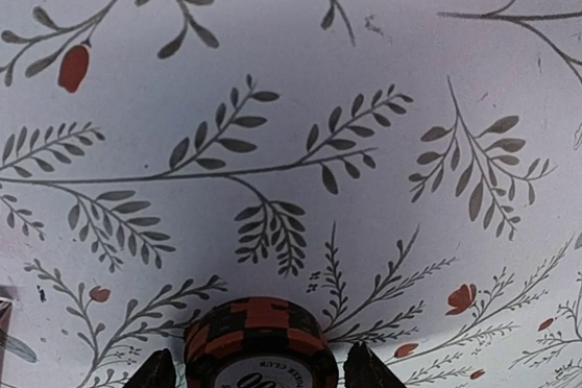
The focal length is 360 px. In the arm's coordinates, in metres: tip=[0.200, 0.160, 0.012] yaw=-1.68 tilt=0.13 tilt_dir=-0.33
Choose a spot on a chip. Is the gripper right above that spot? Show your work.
Chip: at (260, 363)
Where the gripper would land: (260, 366)
Gap right in the picture: about -0.001 m
Gap up in the picture: about 0.011 m
Picture right, in the arm's axes = (cos(yaw), sin(yaw)) = (cos(-1.68), sin(-1.68)) = (-0.109, -0.994)
Picture up, in the arm's axes = (-sin(yaw), cos(yaw)) = (0.994, -0.109)
Move = gap right * picture right + gap up * picture up = -0.001 * (-0.109, -0.994) + 0.011 * (0.994, -0.109) = (0.011, 0.000) m
New position = tip + move = (0.200, 0.160) + (0.011, 0.000) = (0.211, 0.160) m
Distance to move = sqrt(0.011^2 + 0.000^2) = 0.011 m
Lined up (within 0.02 m)? 0.011 < 0.02, so yes
